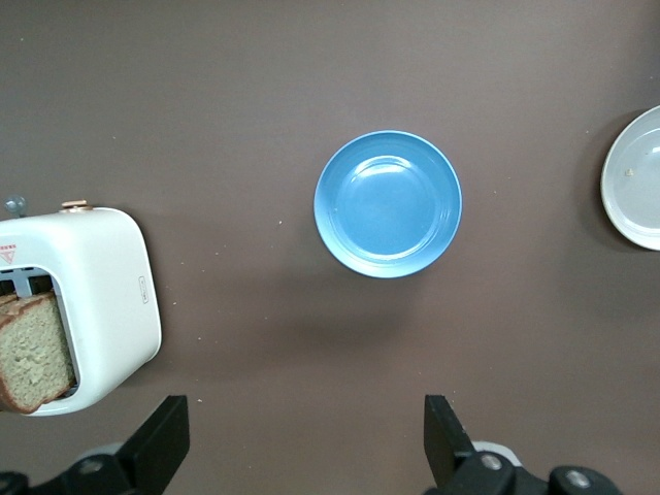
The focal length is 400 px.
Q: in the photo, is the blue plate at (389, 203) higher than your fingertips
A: Yes
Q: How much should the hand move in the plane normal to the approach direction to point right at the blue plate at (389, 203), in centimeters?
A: Right by 8.7 centimeters and up by 9.4 centimeters
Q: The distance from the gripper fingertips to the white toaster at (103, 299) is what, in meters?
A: 0.384 meters
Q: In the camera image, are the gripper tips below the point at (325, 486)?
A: No
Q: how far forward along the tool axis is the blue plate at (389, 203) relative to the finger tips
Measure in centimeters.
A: 40.1 centimeters
